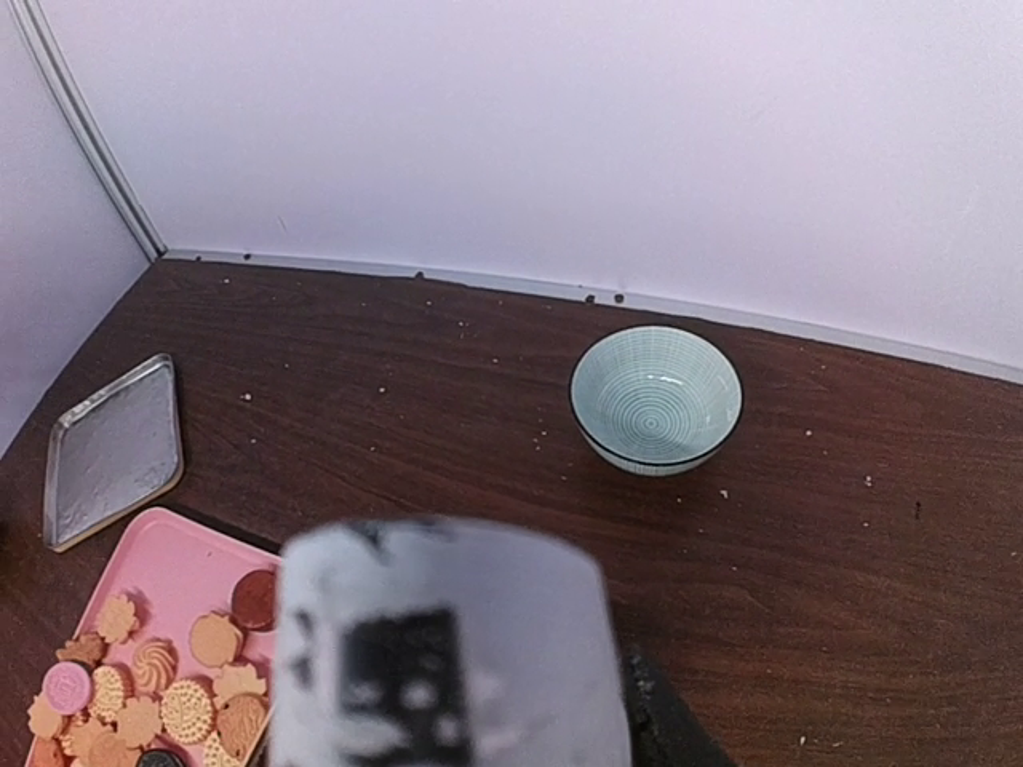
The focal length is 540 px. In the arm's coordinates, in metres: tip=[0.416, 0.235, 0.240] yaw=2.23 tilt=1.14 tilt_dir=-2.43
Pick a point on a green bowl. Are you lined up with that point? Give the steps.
Green bowl: at (656, 395)
Going straight down, the gripper lands at: (579, 738)
Gap right in the image: about 0.069 m
Gap up in the image: about 0.220 m
Image right, in the arm's axes = (cos(yaw), sin(yaw)) = (cos(2.23), sin(2.23)) = (-0.612, 0.790)
Image up, in the arm's axes = (-sin(yaw), cos(yaw)) = (-0.790, -0.612)
Move = gap right * image right + gap up * image up = 0.069 * (-0.612, 0.790) + 0.220 * (-0.790, -0.612) = (-0.216, -0.080) m
New position = tip + move = (0.416, 0.235) + (-0.216, -0.080) = (0.200, 0.155) m
Distance to move = sqrt((-0.216)^2 + (-0.080)^2) = 0.230 m
Lined up (within 0.02 m)? 0.230 >= 0.02, so no
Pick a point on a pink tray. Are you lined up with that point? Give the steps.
Pink tray: at (176, 566)
Going straight down, the gripper lands at: (579, 738)
Gap right in the image: about -0.304 m
Gap up in the image: about 0.105 m
Image right, in the arm's axes = (cos(yaw), sin(yaw)) = (cos(2.23), sin(2.23)) = (-0.612, 0.790)
Image up, in the arm's axes = (-sin(yaw), cos(yaw)) = (-0.790, -0.612)
Move = gap right * image right + gap up * image up = -0.304 * (-0.612, 0.790) + 0.105 * (-0.790, -0.612) = (0.103, -0.304) m
New position = tip + move = (0.416, 0.235) + (0.103, -0.304) = (0.519, -0.069) m
Distance to move = sqrt(0.103^2 + (-0.304)^2) = 0.321 m
Lined up (within 0.02 m)? 0.321 >= 0.02, so no
